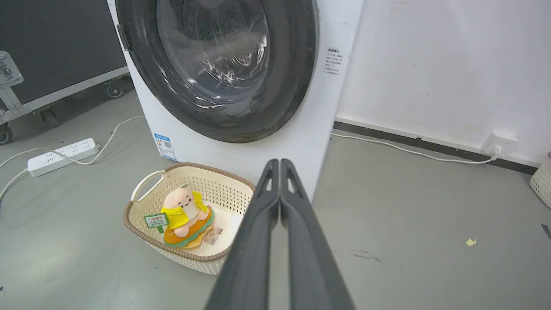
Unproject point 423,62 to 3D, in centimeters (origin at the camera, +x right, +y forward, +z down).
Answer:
(57.5, 79.9, -34.9)

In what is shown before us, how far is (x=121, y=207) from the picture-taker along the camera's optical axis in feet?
2.232

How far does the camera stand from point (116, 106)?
1201 millimetres

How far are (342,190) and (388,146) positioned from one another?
0.407 metres

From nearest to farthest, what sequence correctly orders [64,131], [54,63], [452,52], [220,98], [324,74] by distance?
[324,74], [220,98], [452,52], [54,63], [64,131]

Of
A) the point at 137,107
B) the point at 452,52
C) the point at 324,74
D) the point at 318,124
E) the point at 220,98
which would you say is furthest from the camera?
the point at 137,107

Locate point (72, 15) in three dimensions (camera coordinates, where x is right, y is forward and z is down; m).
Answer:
(-0.926, 0.907, -0.625)

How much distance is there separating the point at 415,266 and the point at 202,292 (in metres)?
0.575

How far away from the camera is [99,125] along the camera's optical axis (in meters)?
1.047

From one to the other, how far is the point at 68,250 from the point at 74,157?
43.8cm

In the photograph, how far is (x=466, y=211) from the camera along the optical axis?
0.727m

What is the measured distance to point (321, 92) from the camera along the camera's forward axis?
45.1cm

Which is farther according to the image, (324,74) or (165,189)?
(165,189)

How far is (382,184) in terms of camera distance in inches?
32.19

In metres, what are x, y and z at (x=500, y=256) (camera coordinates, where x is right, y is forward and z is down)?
(0.684, 0.599, 0.315)

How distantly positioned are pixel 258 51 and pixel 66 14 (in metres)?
1.054

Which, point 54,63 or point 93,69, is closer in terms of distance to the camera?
point 54,63

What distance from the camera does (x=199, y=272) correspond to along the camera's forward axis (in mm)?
544

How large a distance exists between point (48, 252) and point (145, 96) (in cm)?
52.1

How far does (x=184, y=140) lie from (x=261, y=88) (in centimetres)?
37.4

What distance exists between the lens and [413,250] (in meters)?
0.614

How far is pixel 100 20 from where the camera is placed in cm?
102.5

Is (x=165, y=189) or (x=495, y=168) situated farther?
(x=495, y=168)
